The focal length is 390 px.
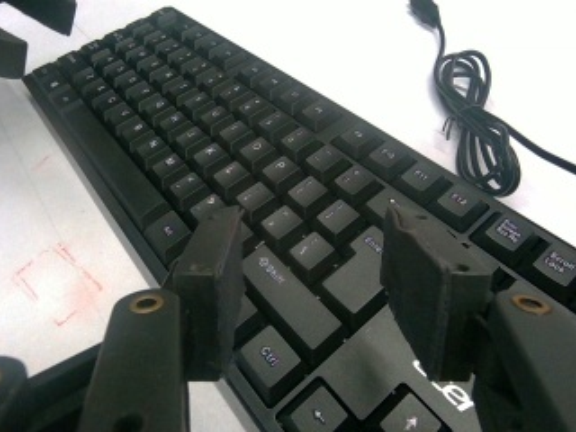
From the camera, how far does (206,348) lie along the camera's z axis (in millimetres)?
75

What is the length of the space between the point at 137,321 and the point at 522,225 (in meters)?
0.14

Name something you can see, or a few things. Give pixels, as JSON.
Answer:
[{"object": "coiled cable", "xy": [479, 126]}]

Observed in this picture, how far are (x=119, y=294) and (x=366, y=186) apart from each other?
0.12m

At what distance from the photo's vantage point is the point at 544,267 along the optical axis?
14.0 centimetres

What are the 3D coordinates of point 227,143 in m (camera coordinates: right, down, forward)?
(-0.031, -0.037, 0.198)

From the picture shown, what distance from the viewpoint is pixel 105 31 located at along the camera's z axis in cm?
33.5

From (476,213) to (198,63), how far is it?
0.605 feet

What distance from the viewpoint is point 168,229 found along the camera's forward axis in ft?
0.56

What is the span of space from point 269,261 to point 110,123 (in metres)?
0.14

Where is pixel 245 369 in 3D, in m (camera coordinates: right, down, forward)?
(-0.014, 0.052, 0.132)

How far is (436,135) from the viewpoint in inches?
8.70

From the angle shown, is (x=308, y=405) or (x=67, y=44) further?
(x=67, y=44)

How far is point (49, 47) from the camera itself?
324 millimetres

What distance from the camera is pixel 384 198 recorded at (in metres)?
0.17

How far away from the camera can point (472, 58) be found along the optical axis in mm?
248

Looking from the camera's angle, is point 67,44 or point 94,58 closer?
point 94,58

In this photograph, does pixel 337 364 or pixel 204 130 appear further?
pixel 204 130
